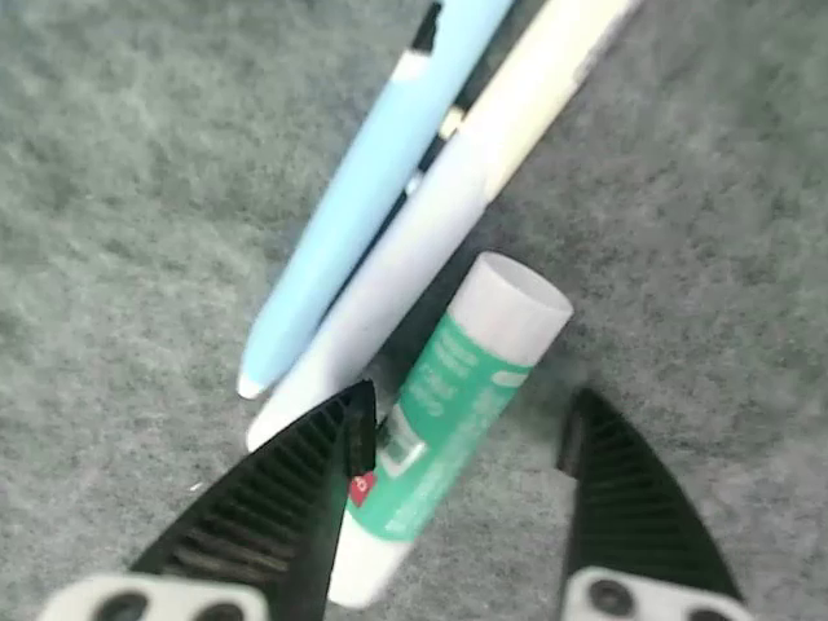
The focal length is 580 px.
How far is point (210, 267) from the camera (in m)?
0.114
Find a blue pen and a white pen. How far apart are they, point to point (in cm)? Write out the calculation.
Blue pen: at (401, 126), depth ≈ 9.3 cm
White pen: at (562, 44), depth ≈ 8.8 cm
Difference in the image plane ≈ 2.6 cm
Depth difference = 9.3 − 8.8 = 0.5 cm
Total distance = √(difference in the image plane² + depth difference²) = √(2.6² + 0.5²) = 2.6 cm
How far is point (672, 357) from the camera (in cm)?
12.0
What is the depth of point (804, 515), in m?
0.137
